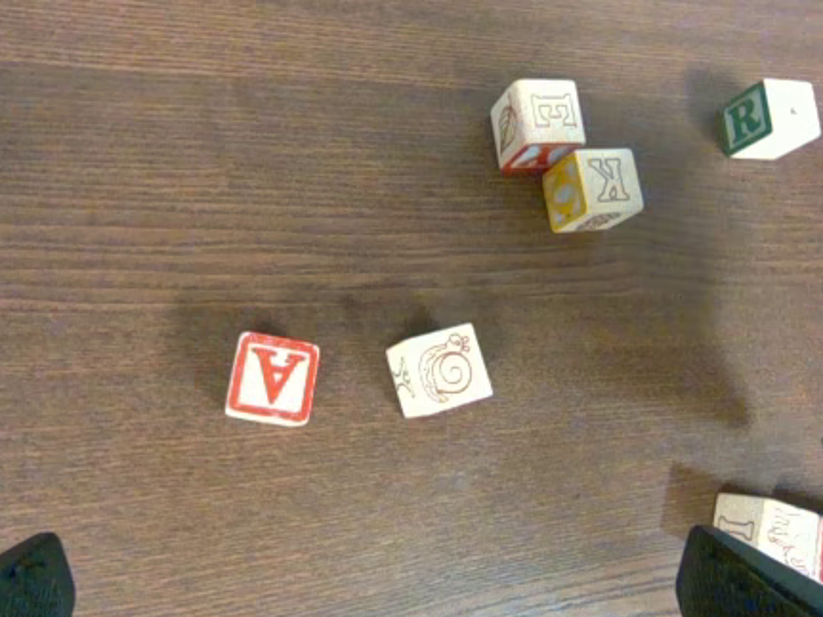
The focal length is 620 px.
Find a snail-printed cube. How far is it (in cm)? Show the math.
Location: (436, 361)
Endpoints: (396, 384), (482, 358)
Apparent span = √((482 − 396)² + (384 − 358)²) = 90 px
Real span ≈ 3.6 cm
Depth = focal length × real span / apparent span = 620 × 3.6 / 90 = 24.8 cm
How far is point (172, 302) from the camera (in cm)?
25.2
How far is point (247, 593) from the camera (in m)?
0.242
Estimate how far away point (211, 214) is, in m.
0.262
